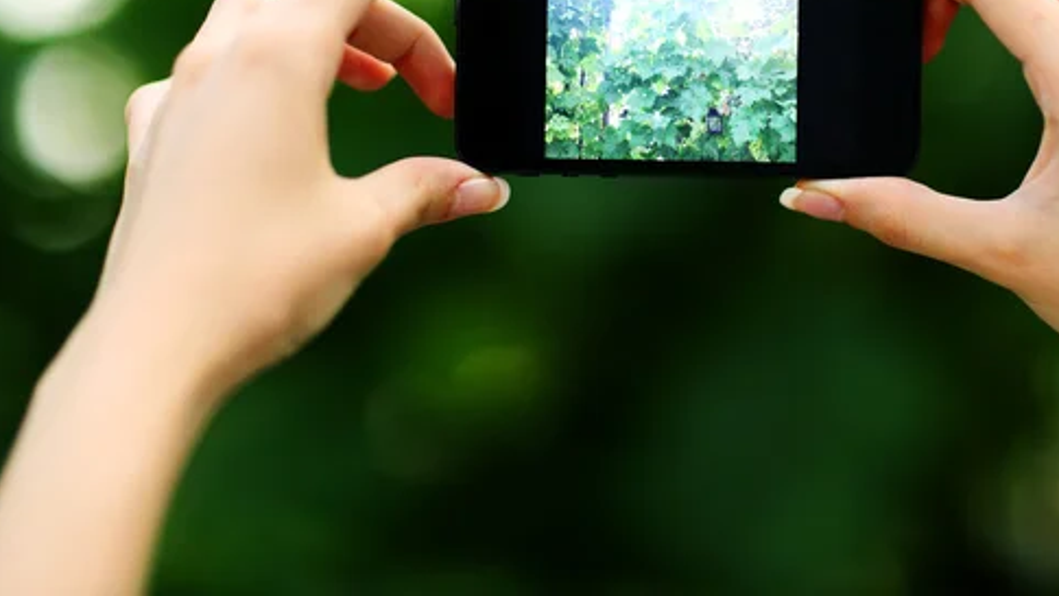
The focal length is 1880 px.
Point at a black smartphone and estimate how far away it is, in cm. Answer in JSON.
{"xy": [686, 66], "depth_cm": 50.2}
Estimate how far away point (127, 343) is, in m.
0.377
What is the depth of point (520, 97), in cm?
50.5
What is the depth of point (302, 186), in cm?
41.0
